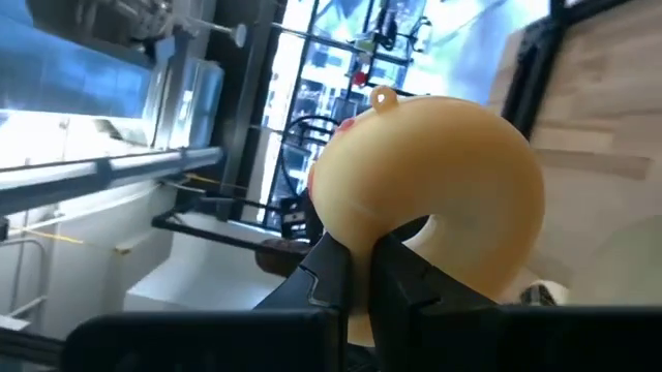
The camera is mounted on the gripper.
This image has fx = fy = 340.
The depth of the point at [142, 301] exceeds that of the point at [325, 236] by 3.59m.
In camera coordinates, the point at [37, 111] has a depth of 1.80m.
Depth-wise, of the point at [65, 103] and the point at [458, 73], the nearer is the point at [65, 103].
The camera is separated from the point at [146, 83] by 2.80m.
Along the camera's viewing axis, the point at [124, 205] is 3.72m out.
